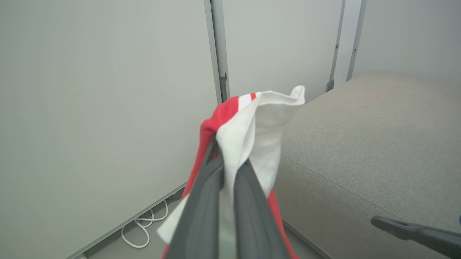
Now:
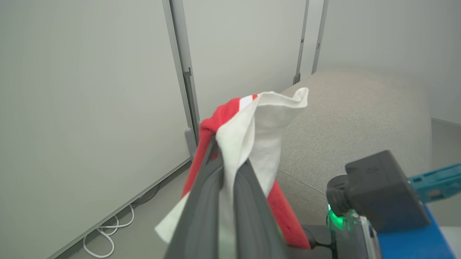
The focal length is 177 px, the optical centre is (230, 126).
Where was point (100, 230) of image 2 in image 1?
[137, 221]
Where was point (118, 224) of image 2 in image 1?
[153, 217]
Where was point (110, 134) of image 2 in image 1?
[153, 132]
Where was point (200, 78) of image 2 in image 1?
[235, 83]
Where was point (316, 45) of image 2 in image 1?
[351, 51]
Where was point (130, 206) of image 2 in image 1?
[164, 201]
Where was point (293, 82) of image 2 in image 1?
[326, 89]
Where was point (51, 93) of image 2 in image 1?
[109, 93]
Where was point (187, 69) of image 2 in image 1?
[223, 74]
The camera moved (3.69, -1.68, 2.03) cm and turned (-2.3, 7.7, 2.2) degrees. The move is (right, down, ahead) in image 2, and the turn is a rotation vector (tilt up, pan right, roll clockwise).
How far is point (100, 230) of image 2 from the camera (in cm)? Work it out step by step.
Same point in image 1: (137, 221)
Lens distortion: too large to triangulate
Depth ~ 64.9 cm
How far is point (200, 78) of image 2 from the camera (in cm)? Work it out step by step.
Same point in image 1: (235, 83)
Lens distortion: small
Corrected for the turn = (235, 83) rotated by (2.3, -7.7, -2.2) degrees = (209, 75)
Disparity in x = 209 - 200 = 9 px, too small to triangulate
Depth ~ 76.3 cm
